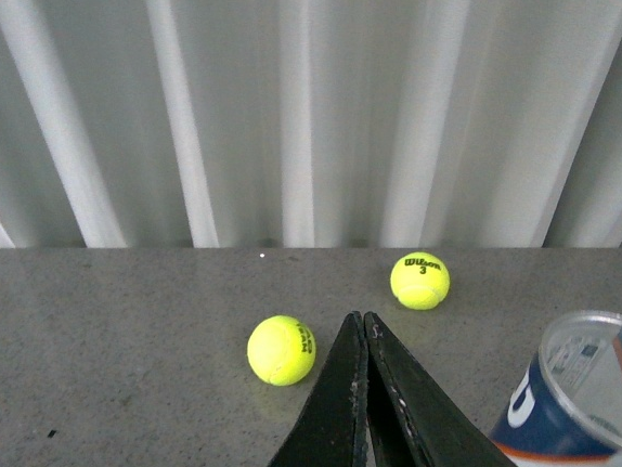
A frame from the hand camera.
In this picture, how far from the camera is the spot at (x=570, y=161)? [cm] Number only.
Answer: 54.8
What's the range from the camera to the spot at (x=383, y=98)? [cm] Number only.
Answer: 53.1
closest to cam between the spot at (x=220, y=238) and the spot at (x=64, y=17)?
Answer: spot at (x=64, y=17)
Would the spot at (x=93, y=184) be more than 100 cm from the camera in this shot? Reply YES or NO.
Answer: NO.
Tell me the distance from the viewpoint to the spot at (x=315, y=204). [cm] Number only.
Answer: 58.9
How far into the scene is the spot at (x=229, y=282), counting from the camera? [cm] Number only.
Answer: 56.9
